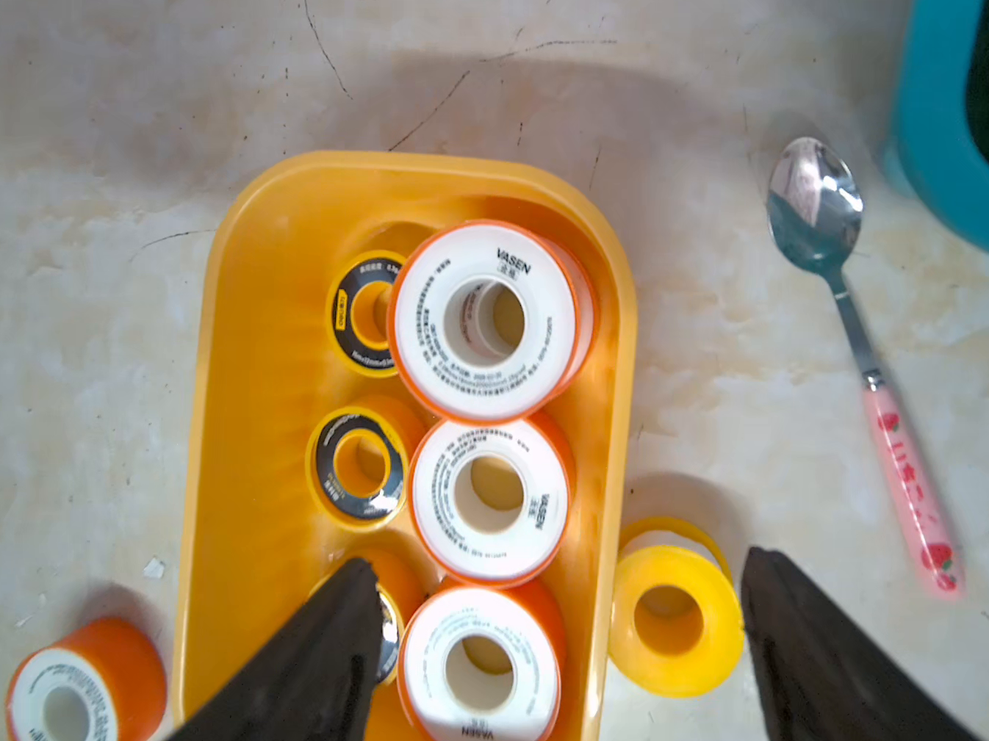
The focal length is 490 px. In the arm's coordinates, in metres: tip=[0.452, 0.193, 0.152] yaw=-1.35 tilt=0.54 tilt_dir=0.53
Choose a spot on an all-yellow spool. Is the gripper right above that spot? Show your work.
All-yellow spool: pixel (673, 620)
Spot straight below the gripper: (605, 478)
Error right in the picture ≈ 0.023 m
Error up in the picture ≈ -0.074 m
Picture right, in the arm's axes = (cos(yaw), sin(yaw)) = (cos(-1.35), sin(-1.35)) = (0.219, -0.976)
Picture up, in the arm's axes = (-sin(yaw), cos(yaw)) = (0.976, 0.219)
Move = error right × picture right + error up × picture up = 0.023 × (0.219, -0.976) + (-0.074) × (0.976, 0.219) = (-0.067, -0.039) m
Target = tip + move = (0.452, 0.193) + (-0.067, -0.039) = (0.385, 0.154) m
Length of the move = √((-0.067)² + (-0.039)²) = 0.078 m
Lined up (within 0.02 m)? 0.078 ≥ 0.02, so no
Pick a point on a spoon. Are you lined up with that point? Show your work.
Spoon: pixel (860, 349)
Spot straight below the gripper: (605, 478)
Error right in the picture ≈ 0.100 m
Error up in the picture ≈ 0.039 m
Picture right, in the arm's axes = (cos(yaw), sin(yaw)) = (cos(-1.35), sin(-1.35)) = (0.219, -0.976)
Picture up, in the arm's axes = (-sin(yaw), cos(yaw)) = (0.976, 0.219)
Move = error right × picture right + error up × picture up = 0.100 × (0.219, -0.976) + 0.039 × (0.976, 0.219) = (0.060, -0.089) m
Target = tip + move = (0.452, 0.193) + (0.060, -0.089) = (0.512, 0.104) m
Length of the move = √(0.060² + (-0.089)²) = 0.107 m
Lined up (within 0.02 m)? 0.107 ≥ 0.02, so no
